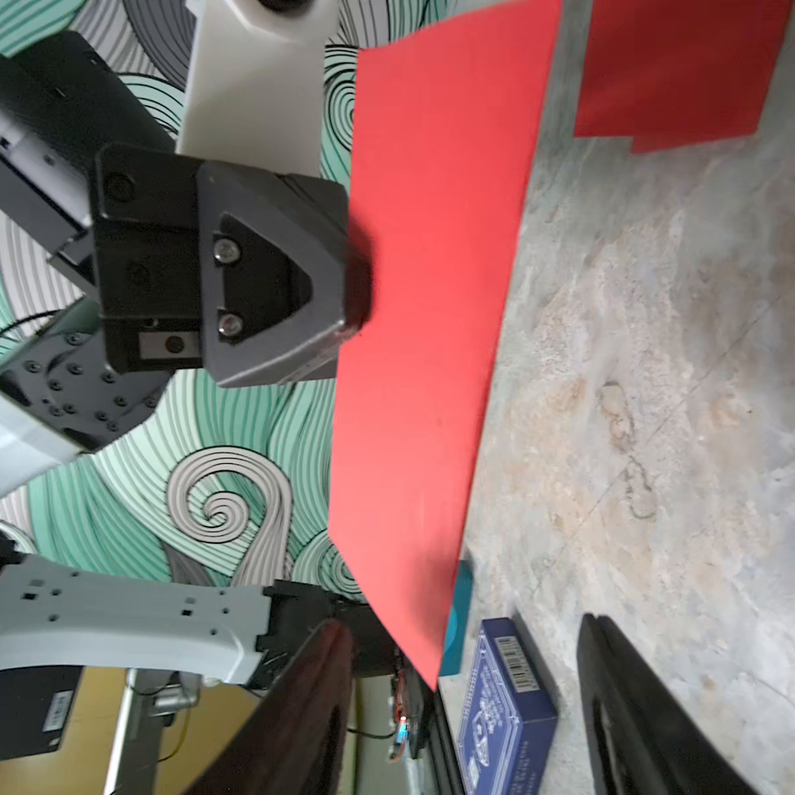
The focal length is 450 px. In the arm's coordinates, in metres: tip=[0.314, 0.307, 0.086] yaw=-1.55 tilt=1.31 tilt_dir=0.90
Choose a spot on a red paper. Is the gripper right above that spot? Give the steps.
Red paper: pixel (450, 89)
Where the gripper would land: (750, 615)
Offset right in the image ~ 0.034 m, ignoring height (the point only appears left of the landing spot because of the viewpoint)
Offset up in the image ~ 0.095 m
Image right, in the arm's axes = (cos(yaw), sin(yaw)) = (cos(-1.55), sin(-1.55)) = (0.021, -1.000)
Image up, in the arm's axes = (-sin(yaw), cos(yaw)) = (1.000, 0.021)
Move = offset right * image right + offset up * image up = 0.034 * (0.021, -1.000) + 0.095 * (1.000, 0.021) = (0.096, -0.032) m
New position = tip + move = (0.314, 0.307) + (0.096, -0.032) = (0.410, 0.275) m
Distance to move = sqrt(0.096**2 + (-0.032)**2) = 0.101 m
Lined up (within 0.02 m)? 0.101 >= 0.02, so no
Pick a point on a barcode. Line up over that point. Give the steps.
Barcode: pixel (507, 644)
Where the gripper would land: (750, 615)
Offset right in the image ~ -0.142 m
Offset up in the image ~ -0.046 m
Image right, in the arm's axes = (cos(yaw), sin(yaw)) = (cos(-1.55), sin(-1.55)) = (0.021, -1.000)
Image up, in the arm's axes = (-sin(yaw), cos(yaw)) = (1.000, 0.021)
Move = offset right * image right + offset up * image up = -0.142 * (0.021, -1.000) + (-0.046) * (1.000, 0.021) = (-0.049, 0.141) m
New position = tip + move = (0.314, 0.307) + (-0.049, 0.141) = (0.265, 0.448) m
Distance to move = sqrt((-0.049)**2 + 0.141**2) = 0.149 m
Lined up before the move (within 0.02 m)? 0.149 >= 0.02, so no
